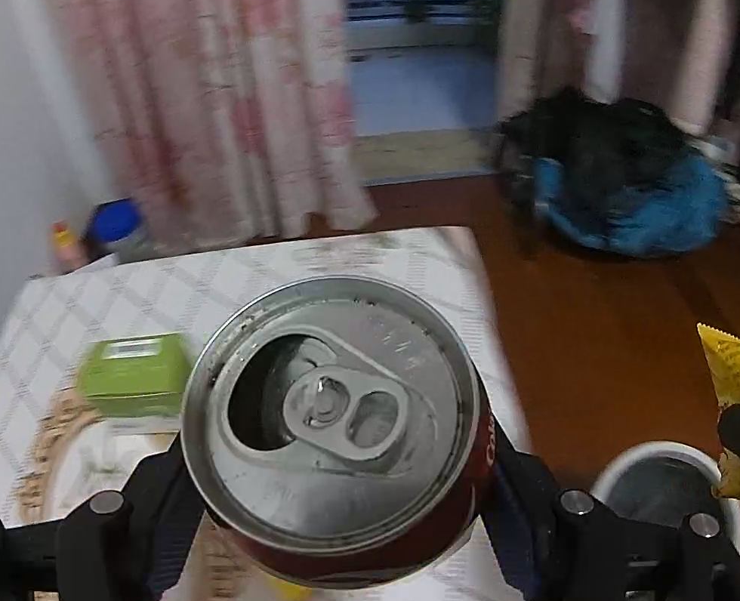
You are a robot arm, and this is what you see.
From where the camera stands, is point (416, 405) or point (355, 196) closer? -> Point (416, 405).
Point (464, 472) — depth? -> 80 millimeters.
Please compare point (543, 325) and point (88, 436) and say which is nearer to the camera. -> Point (88, 436).
